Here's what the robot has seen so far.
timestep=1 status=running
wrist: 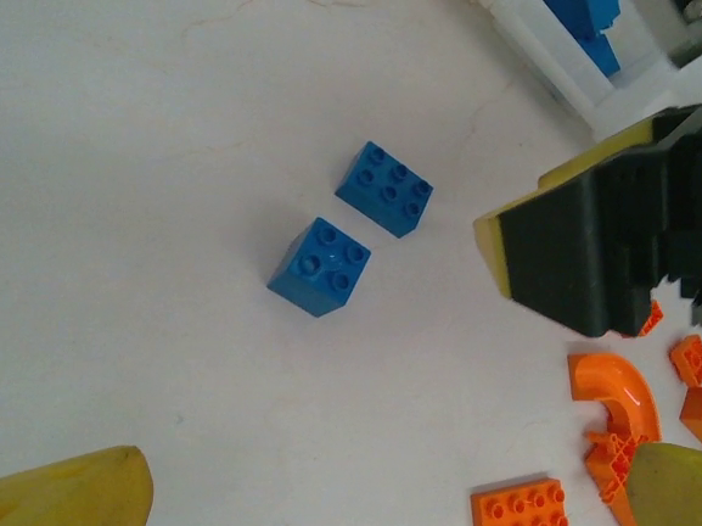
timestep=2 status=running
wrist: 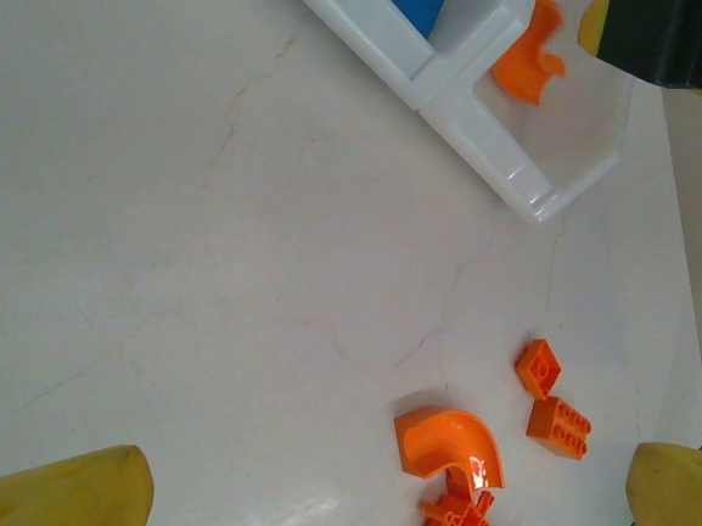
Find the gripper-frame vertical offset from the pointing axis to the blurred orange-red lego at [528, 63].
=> Just 0.071 metres up.
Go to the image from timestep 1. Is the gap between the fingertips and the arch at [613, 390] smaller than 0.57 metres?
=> Yes.
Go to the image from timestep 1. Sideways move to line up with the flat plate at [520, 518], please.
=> Looks like 0.079 metres right.
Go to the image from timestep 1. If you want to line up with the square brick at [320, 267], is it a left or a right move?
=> For the square brick at [320, 267], it's left.
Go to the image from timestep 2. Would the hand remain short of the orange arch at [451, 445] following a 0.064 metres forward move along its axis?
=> Yes.
